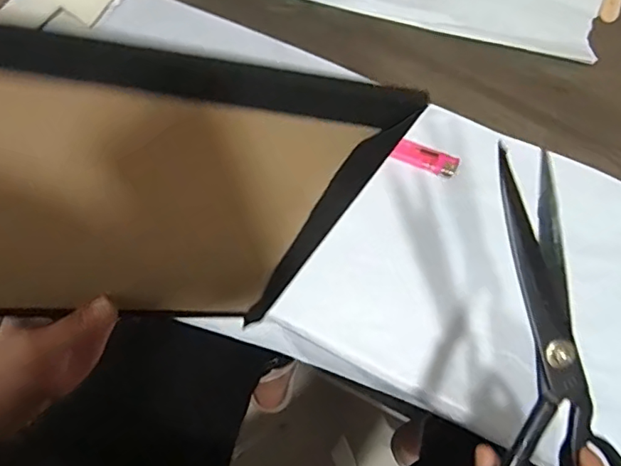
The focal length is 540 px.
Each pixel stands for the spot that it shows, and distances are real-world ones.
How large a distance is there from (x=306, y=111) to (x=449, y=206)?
316 millimetres

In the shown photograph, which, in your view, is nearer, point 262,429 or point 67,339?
point 67,339

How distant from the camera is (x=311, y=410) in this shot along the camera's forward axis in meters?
1.09

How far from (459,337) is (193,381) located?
0.29 meters

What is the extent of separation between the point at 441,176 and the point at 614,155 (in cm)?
18.1

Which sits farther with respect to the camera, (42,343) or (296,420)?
(296,420)

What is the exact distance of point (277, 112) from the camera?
20.6 cm

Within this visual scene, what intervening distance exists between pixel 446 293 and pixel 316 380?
0.68 m

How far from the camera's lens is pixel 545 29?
0.57 m

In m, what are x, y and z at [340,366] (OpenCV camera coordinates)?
(0.029, 0.126, 0.521)

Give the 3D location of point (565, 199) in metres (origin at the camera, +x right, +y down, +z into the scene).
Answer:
(0.232, -0.031, 0.488)

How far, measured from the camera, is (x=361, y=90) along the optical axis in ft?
0.67

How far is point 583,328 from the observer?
1.530 ft

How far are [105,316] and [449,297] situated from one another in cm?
27.8

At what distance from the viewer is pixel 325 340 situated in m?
0.46

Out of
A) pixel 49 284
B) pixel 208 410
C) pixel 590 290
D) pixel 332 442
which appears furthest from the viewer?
pixel 332 442

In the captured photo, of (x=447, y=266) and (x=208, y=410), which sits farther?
(x=208, y=410)

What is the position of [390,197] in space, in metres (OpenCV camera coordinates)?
(0.073, -0.033, 0.489)

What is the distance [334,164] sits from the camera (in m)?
0.24

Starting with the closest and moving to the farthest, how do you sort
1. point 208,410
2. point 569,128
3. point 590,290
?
1. point 590,290
2. point 569,128
3. point 208,410

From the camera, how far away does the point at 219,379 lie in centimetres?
59.8

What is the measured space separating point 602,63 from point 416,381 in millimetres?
392

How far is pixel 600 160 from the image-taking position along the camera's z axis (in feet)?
1.72
